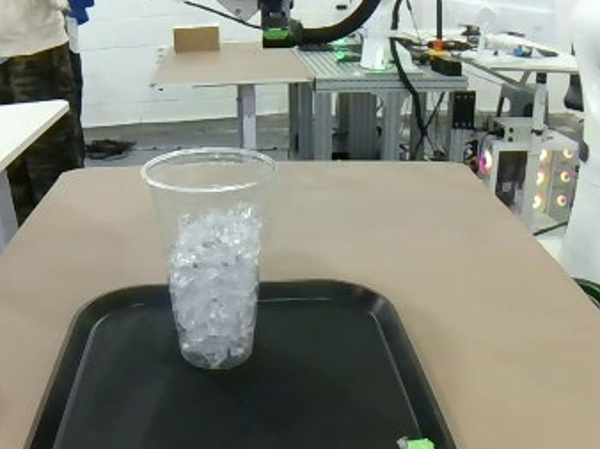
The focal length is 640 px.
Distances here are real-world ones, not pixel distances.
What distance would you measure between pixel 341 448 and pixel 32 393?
227mm

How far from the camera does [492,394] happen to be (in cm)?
44.5

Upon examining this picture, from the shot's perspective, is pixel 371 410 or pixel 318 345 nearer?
pixel 371 410

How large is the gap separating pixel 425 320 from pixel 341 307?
73 mm

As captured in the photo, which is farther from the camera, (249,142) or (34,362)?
(249,142)

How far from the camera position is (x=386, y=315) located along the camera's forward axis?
520mm

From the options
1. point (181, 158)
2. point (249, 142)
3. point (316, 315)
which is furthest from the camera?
point (249, 142)

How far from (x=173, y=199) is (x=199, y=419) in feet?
0.485

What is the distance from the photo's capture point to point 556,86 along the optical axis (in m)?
3.207

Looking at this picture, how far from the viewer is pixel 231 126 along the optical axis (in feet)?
13.927

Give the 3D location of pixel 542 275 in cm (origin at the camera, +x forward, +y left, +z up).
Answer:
(62.2, -24.8, -4.8)

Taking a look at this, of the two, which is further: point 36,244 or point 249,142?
point 249,142

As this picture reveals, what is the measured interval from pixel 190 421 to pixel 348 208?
1.333 feet

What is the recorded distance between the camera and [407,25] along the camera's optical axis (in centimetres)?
320.9

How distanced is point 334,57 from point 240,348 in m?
2.395

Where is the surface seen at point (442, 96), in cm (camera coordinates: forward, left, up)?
(260.0, -59.8, 53.4)

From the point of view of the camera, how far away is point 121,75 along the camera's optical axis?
396.2 cm

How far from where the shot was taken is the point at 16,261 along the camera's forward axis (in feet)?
2.043

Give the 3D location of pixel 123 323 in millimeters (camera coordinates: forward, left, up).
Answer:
(513, 146, -82)

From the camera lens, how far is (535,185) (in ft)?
8.787

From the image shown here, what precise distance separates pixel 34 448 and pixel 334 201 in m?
0.503

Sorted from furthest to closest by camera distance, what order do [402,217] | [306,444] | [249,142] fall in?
[249,142] > [402,217] > [306,444]

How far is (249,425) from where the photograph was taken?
0.408 metres
